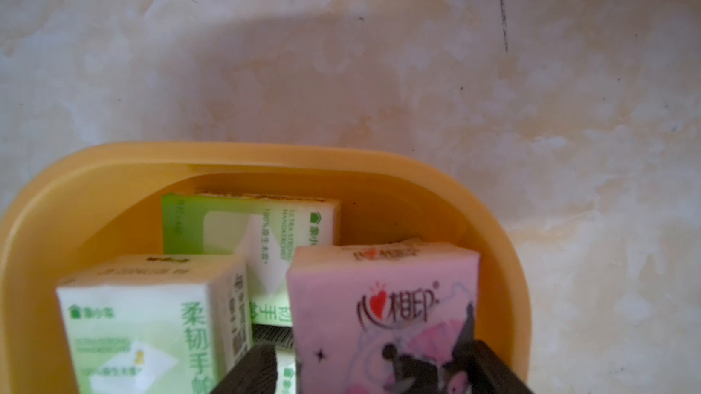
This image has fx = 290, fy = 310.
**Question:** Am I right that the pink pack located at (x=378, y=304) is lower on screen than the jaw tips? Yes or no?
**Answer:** No.

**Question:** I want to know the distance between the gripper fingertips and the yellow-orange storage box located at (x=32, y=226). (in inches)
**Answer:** 4.5 in away.

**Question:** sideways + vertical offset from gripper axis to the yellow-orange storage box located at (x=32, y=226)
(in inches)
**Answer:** Shift 4.2 in left and 1.6 in up.

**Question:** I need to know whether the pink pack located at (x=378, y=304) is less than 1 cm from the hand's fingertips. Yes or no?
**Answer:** no

